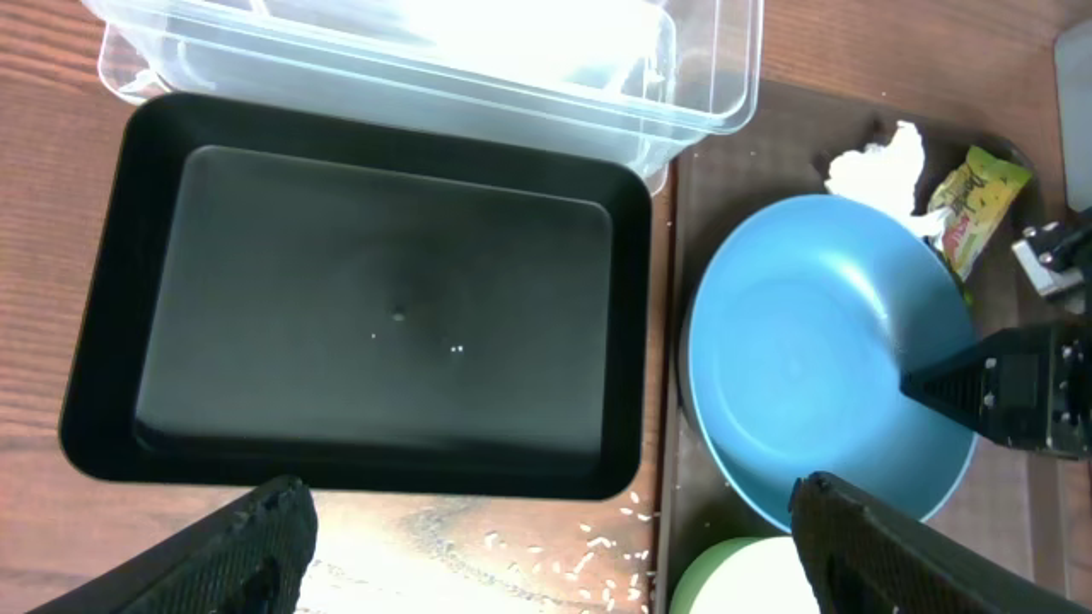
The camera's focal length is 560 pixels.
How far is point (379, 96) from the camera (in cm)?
27.5
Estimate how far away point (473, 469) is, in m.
0.309
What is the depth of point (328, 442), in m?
0.295
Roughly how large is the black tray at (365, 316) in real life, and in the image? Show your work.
Physical size ≈ 27.2 cm
Edge pixels: (92, 284), (644, 309)
Apparent size = sqrt((644 - 92)^2 + (309 - 284)^2) = 553 px
